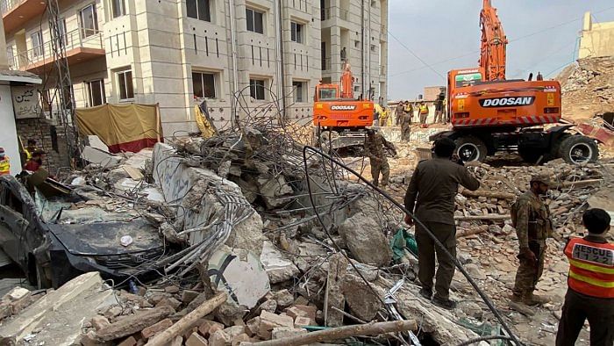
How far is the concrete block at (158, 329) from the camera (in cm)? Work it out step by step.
Endpoints: (142, 336), (172, 321)
True span ~ 24.1 cm
Apparent span = sqrt((172 - 142)**2 + (336 - 321)**2) = 34 px
Focal length ~ 360 px
Depth = focal length * true span / apparent span = 360 * 24.1 / 34 = 255.2 cm
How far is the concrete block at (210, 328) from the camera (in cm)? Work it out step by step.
Endpoints: (197, 327), (223, 327)
True span ~ 18.7 cm
Apparent span = 223 - 197 = 26 px
Depth = focal length * true span / apparent span = 360 * 18.7 / 26 = 258.9 cm
